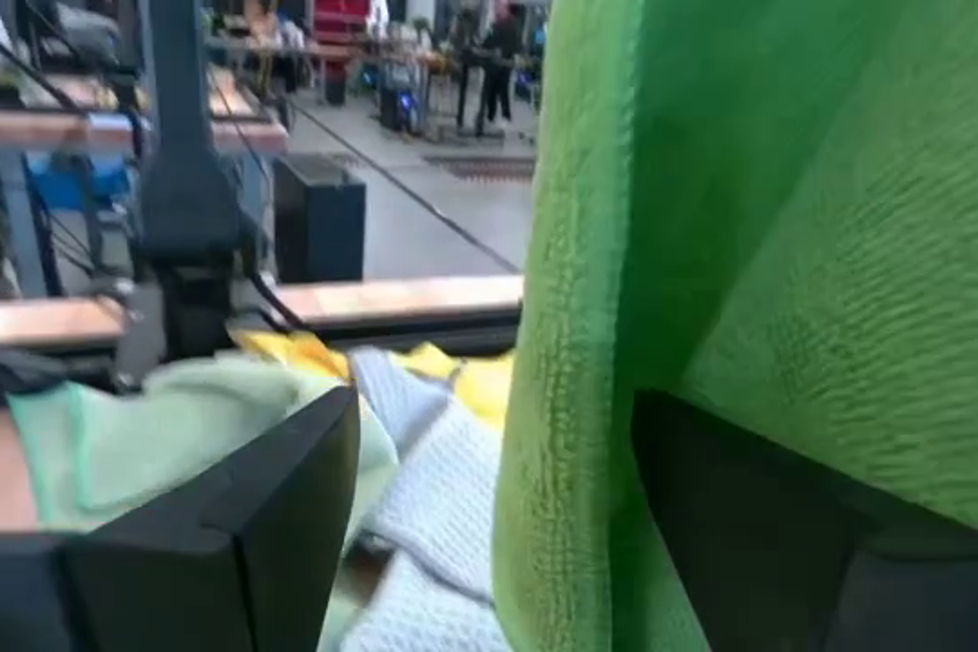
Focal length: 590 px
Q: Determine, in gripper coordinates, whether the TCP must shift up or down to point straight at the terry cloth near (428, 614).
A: down
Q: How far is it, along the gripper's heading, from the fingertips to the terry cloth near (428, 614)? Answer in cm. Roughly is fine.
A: ~11 cm
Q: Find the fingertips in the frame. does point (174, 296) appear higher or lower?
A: higher
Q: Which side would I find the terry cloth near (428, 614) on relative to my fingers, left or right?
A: left
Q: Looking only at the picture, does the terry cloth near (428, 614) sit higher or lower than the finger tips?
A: lower
